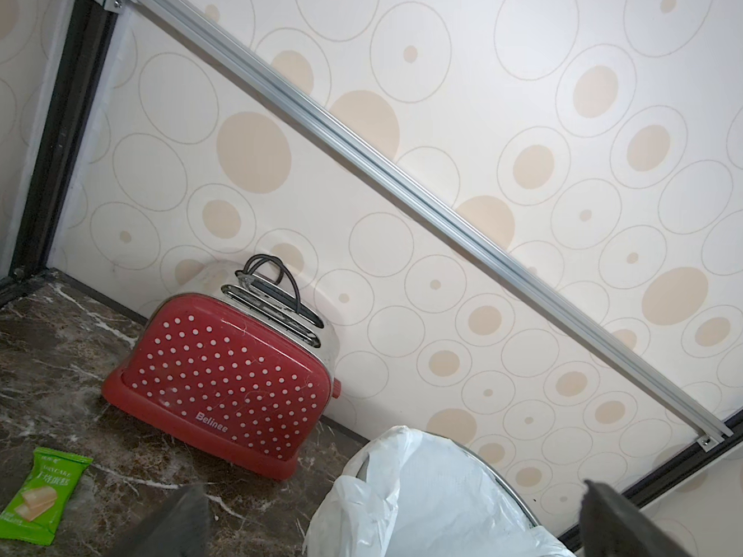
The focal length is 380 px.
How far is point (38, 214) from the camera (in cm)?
54.4
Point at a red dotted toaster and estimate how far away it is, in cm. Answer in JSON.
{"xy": [227, 370], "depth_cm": 48.1}
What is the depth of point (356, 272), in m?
0.627
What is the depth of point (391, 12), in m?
0.464
